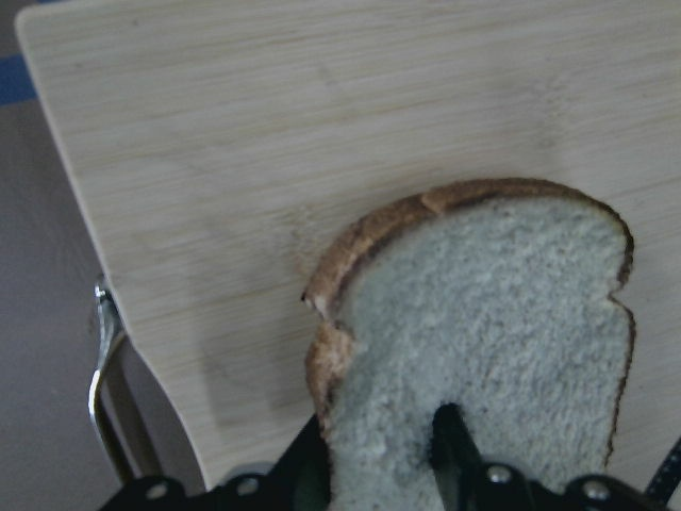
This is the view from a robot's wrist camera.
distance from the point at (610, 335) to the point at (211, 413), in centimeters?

11.4

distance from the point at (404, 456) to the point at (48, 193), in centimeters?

11.2

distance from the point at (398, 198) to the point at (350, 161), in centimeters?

1.6

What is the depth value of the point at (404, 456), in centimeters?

13.2

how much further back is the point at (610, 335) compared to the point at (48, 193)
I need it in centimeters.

2.1

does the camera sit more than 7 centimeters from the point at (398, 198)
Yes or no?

yes

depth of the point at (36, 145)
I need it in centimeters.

11.6

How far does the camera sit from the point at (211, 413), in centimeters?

13.4

